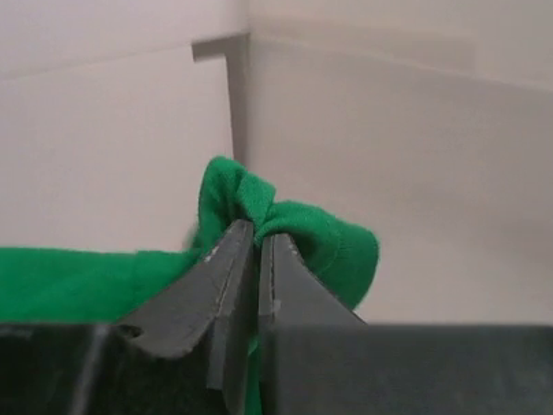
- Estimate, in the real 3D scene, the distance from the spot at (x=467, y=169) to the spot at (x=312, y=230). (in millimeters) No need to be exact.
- 642 millimetres
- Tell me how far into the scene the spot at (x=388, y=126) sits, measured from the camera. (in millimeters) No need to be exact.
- 803 millimetres
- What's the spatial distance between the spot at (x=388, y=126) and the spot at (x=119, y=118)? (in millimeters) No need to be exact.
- 415 millimetres
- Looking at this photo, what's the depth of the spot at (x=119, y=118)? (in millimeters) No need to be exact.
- 834 millimetres
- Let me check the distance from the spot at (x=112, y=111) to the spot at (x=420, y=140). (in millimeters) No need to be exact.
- 467 millimetres
